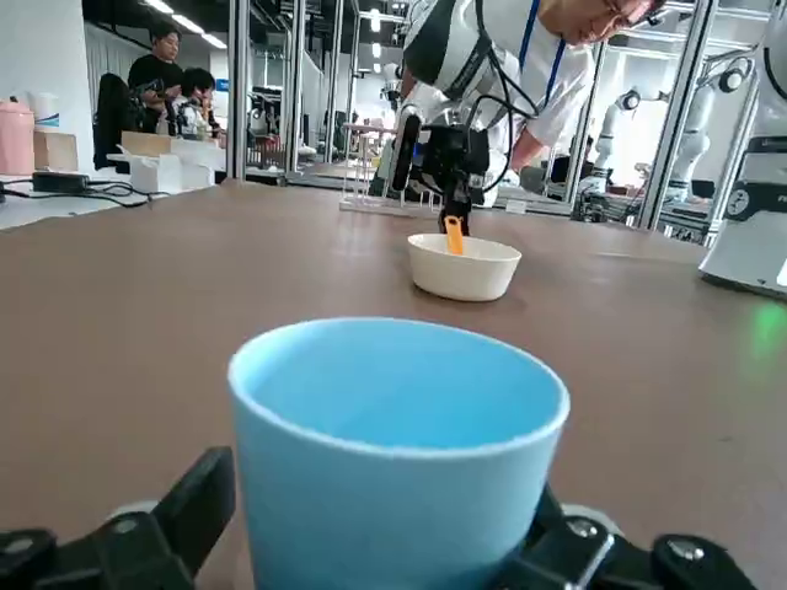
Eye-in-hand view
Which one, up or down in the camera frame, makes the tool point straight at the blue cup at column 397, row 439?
Up
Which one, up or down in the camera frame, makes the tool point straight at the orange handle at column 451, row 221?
Up
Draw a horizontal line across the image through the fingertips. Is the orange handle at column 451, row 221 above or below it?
Above
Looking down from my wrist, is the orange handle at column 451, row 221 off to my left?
No
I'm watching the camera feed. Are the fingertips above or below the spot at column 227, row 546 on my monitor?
Above
